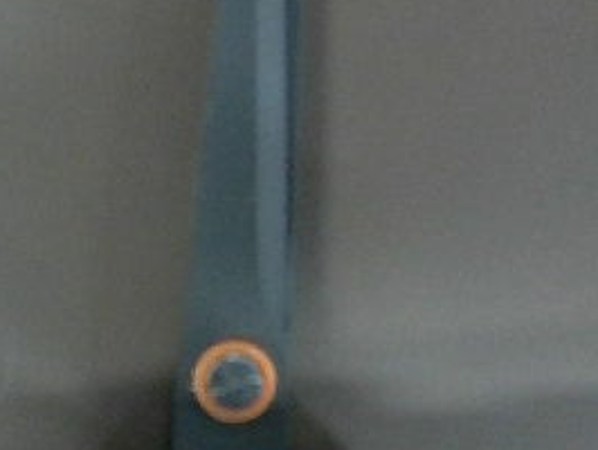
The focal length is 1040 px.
**Question:** Tell me the distance from the viewpoint to the scissors. Give it in centimetres. No need to be exact.
**Answer:** 13

**Question:** Do you know how wide the orange-ringed pivot is? Give it in centimetres. No need to be exact.
**Answer:** 1

**Question:** Give me the direct distance from the scissors at (248, 241) to the orange-ringed pivot at (234, 381). Give it in centimetres. No need to be exact.
**Answer:** 2

